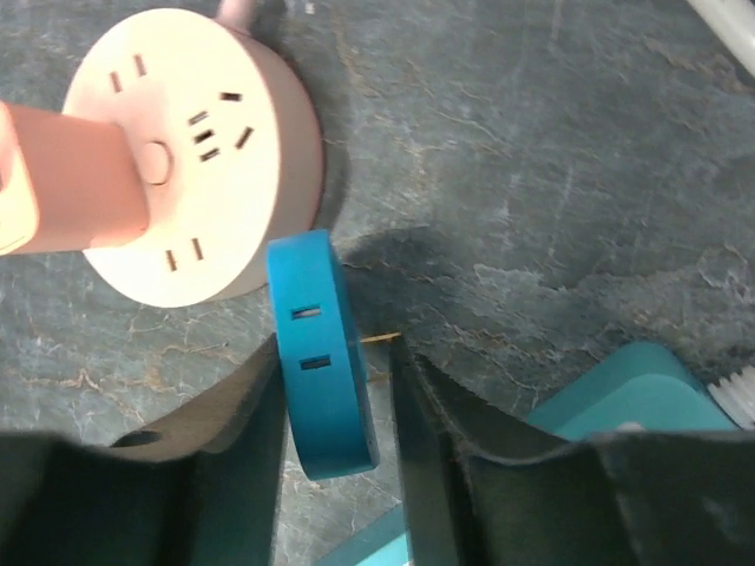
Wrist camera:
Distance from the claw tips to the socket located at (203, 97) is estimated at 8.9 cm.
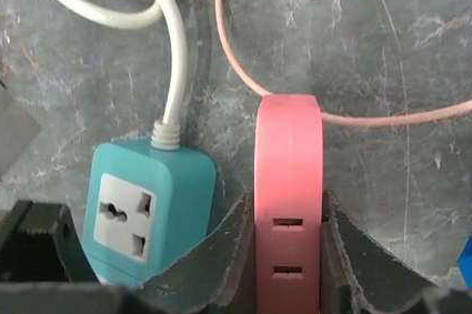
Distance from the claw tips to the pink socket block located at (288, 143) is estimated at 3.7 cm.
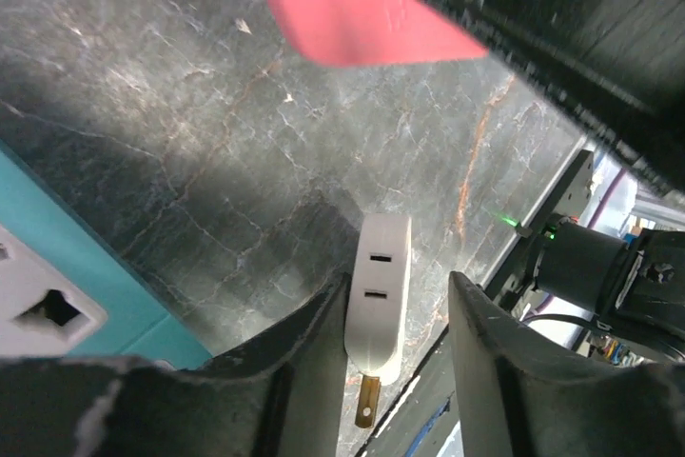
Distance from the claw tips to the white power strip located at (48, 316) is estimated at 9.8 cm.
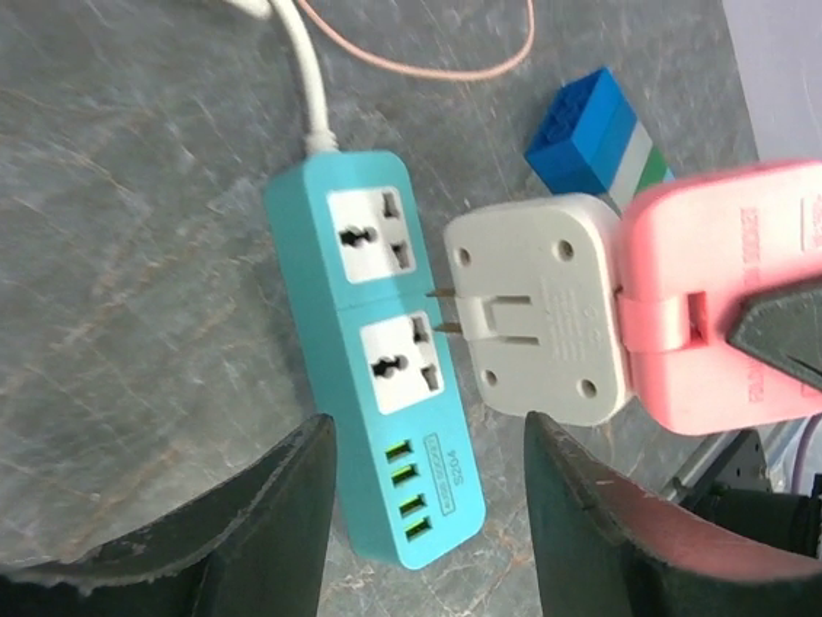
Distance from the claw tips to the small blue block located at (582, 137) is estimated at 23.8 cm.
